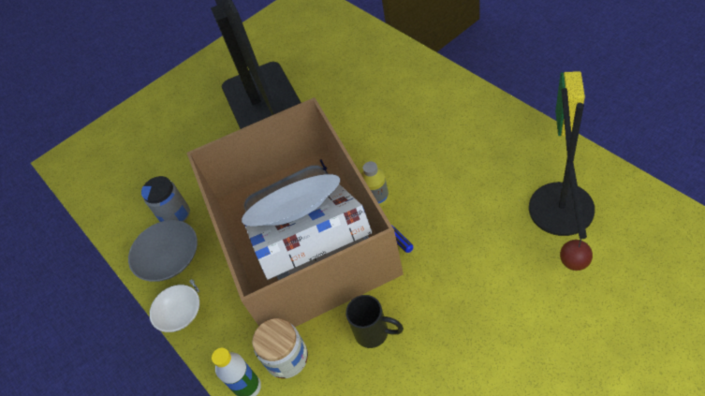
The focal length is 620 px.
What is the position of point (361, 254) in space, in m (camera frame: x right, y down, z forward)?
(0.017, 0.104, 1.140)

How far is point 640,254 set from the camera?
1196mm

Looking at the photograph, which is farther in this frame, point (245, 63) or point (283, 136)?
point (245, 63)

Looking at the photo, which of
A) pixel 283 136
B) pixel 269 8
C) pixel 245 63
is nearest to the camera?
pixel 283 136

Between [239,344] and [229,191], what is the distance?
38.5 centimetres

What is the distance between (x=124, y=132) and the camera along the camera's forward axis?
1652mm

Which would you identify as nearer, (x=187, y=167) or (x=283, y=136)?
(x=283, y=136)

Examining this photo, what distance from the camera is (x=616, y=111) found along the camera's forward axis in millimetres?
2222

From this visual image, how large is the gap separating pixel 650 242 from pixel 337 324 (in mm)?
640

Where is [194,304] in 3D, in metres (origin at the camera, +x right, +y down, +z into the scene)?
(-0.329, 0.222, 1.293)

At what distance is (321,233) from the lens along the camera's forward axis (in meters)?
1.128

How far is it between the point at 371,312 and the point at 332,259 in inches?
6.08

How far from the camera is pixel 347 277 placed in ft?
3.867

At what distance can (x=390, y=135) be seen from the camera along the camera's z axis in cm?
148.9

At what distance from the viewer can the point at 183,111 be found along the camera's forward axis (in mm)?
1662

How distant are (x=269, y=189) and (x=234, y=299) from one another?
28.1 cm

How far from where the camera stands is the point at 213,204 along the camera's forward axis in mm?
1323

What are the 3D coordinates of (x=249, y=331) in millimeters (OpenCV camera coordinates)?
(-207, 269, 1243)

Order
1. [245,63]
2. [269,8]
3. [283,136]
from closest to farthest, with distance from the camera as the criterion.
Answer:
[283,136], [245,63], [269,8]

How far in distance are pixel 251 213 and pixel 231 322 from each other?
22.7 centimetres

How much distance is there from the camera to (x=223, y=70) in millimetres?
1734

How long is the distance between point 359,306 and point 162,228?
0.520 metres
